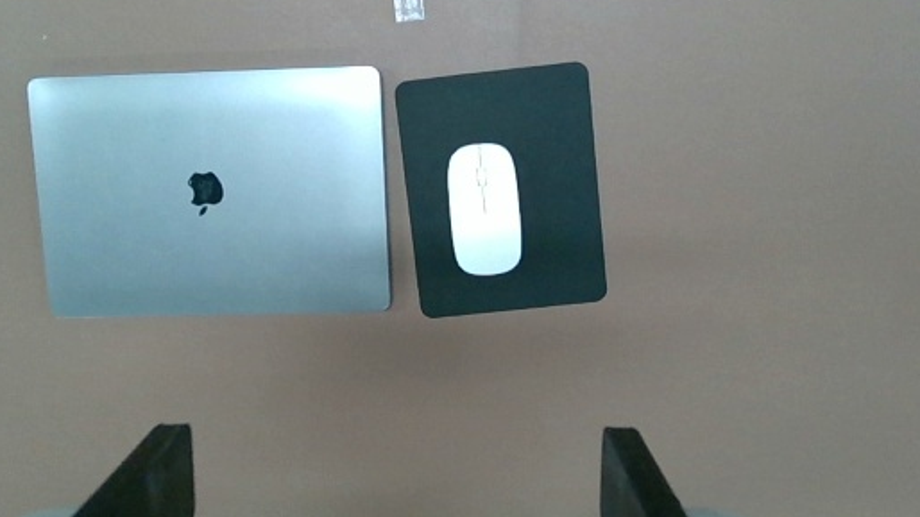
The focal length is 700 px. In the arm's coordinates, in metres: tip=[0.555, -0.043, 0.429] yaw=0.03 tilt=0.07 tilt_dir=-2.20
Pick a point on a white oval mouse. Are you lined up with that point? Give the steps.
White oval mouse: pixel (482, 169)
Spot straight below the gripper: (453, 179)
Offset right in the image ≈ 0.024 m
Offset up in the image ≈ 0.008 m
Image right, in the arm's axes = (cos(yaw), sin(yaw)) = (cos(0.03), sin(0.03)) = (1.000, 0.030)
Image up, in the arm's axes = (-sin(yaw), cos(yaw)) = (-0.030, 1.000)
Move = offset right × image right + offset up × image up = 0.024 × (1.000, 0.030) + 0.008 × (-0.030, 1.000) = (0.024, 0.009) m
Target = tip + move = (0.555, -0.043) + (0.024, 0.009) = (0.579, -0.034) m
Length of the move = √(0.024² + 0.009²) = 0.026 m
Lined up (within 0.02 m)? 0.026 ≥ 0.02, so no
